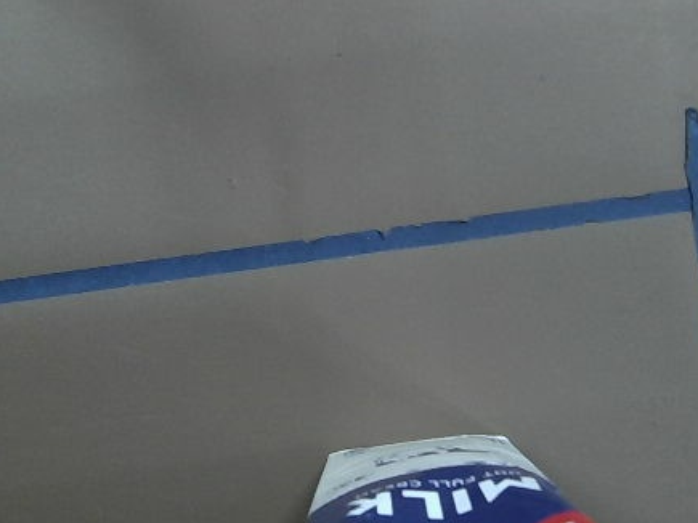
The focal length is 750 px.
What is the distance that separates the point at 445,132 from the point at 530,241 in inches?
2.30

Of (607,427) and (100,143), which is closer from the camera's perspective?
(607,427)

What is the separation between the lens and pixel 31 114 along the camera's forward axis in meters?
0.327

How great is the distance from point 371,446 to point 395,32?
0.175 meters

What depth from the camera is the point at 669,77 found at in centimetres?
31.5

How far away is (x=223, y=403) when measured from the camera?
1.023ft

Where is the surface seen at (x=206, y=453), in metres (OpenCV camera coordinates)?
(-0.059, 0.080, 0.310)

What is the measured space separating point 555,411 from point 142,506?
17.6cm

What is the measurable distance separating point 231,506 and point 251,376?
54mm

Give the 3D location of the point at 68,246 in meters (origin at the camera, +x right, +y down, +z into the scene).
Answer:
(-0.118, -0.006, 0.321)

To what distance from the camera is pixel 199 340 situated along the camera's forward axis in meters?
0.315

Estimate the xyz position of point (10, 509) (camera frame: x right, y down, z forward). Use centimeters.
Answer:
(-14.1, 10.3, 31.2)

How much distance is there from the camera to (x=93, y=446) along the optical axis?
0.313m

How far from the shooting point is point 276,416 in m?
0.310

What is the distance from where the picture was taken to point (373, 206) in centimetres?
31.6

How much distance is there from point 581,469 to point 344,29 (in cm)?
21.0

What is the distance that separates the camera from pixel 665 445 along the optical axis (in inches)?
11.85

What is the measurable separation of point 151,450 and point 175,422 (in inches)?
0.59

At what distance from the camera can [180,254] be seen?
1.045ft
